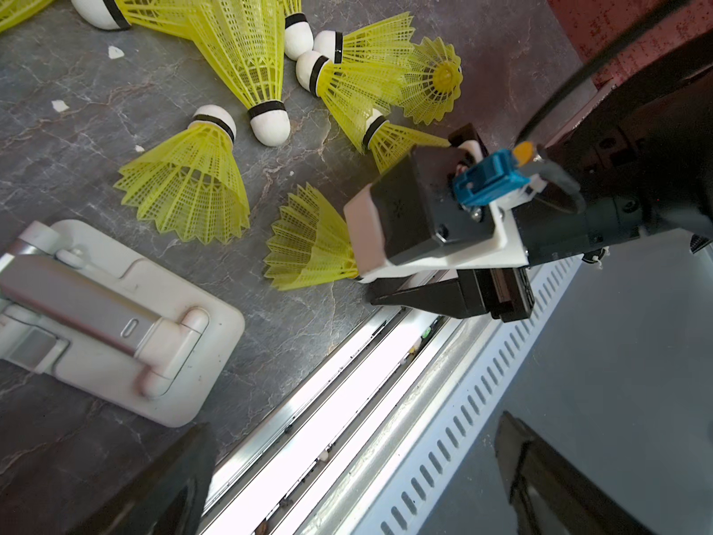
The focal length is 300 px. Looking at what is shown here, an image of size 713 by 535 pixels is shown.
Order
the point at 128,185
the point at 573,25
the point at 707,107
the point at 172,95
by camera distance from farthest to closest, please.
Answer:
the point at 573,25, the point at 172,95, the point at 128,185, the point at 707,107

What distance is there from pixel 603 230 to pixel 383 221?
12.0 cm

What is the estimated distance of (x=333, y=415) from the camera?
20.7 centimetres

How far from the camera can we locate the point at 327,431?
0.204 metres

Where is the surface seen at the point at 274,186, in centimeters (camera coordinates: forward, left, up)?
(22.1, 6.1, 5.6)

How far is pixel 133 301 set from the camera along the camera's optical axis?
0.524 ft

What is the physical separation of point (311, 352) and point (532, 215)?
15.6cm

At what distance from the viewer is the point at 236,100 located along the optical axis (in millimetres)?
222

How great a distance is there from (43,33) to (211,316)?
0.189m

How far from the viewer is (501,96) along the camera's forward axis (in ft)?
1.213

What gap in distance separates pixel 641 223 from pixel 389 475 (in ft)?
0.672

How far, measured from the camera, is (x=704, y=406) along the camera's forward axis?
0.420 meters

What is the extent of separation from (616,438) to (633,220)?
1.014 feet

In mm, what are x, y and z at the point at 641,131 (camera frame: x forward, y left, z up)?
(134, -128, 57)

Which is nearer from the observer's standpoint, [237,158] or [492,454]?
[237,158]

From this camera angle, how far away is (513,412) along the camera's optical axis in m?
0.272

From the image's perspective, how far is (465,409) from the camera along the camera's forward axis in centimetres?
25.1

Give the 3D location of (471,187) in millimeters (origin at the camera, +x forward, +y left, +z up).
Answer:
(94, -36, 23)

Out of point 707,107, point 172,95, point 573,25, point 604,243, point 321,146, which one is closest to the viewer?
point 707,107

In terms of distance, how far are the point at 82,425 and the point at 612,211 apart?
0.912 feet

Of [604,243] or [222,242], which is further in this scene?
[222,242]

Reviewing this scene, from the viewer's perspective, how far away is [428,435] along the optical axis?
23.2cm

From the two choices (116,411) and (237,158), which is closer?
(116,411)

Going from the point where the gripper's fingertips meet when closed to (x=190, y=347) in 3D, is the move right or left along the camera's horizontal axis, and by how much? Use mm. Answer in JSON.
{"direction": "left", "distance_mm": 88}

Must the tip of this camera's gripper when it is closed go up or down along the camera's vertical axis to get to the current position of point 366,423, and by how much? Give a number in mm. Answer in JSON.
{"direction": "down", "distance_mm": 55}

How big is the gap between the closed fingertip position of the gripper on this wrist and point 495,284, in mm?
110

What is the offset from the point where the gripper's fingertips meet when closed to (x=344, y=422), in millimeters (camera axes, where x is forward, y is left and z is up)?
(114, 8, -51)
